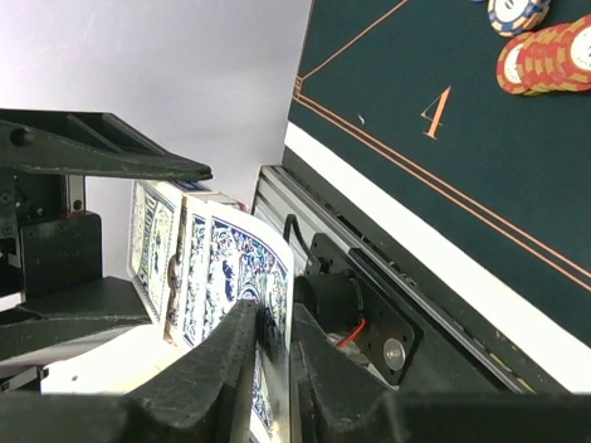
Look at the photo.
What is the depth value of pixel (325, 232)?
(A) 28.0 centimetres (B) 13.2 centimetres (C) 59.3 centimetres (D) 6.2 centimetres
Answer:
C
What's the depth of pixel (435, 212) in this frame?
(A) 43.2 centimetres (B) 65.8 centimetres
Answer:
A
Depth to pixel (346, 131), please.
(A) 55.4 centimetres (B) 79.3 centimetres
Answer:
A
